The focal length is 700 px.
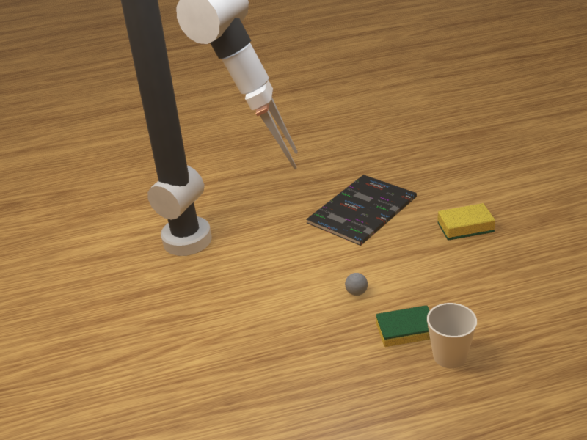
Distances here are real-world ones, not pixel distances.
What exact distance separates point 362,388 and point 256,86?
1.701 feet

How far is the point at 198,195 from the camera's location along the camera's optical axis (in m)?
1.434

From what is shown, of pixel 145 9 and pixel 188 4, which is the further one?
pixel 145 9

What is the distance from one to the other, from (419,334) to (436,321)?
4.8 cm

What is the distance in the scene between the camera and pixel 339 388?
3.729ft

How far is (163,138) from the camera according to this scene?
1315 millimetres

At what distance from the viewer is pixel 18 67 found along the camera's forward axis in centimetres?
241.9

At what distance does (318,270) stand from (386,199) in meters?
0.266

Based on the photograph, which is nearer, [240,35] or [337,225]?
[240,35]

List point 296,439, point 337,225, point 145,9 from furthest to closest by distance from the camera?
point 337,225 → point 145,9 → point 296,439

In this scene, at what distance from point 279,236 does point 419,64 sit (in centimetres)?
91.3

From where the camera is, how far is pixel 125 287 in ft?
4.583

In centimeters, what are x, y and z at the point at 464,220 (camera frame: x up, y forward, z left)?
(-0.1, 141.8, -34.8)

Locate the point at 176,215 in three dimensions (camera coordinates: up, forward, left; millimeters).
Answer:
(10, 1398, 234)

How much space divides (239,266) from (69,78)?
1213 mm

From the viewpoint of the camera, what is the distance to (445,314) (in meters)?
1.160

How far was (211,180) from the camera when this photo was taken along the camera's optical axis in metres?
1.694

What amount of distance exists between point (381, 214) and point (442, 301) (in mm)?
284

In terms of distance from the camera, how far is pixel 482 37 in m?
2.251

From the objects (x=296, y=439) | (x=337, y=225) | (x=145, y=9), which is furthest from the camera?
(x=337, y=225)

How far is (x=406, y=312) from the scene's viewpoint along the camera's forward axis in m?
1.227

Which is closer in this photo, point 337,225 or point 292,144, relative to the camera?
point 292,144

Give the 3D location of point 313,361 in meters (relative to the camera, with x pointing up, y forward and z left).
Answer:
(-0.240, 1.190, -0.034)
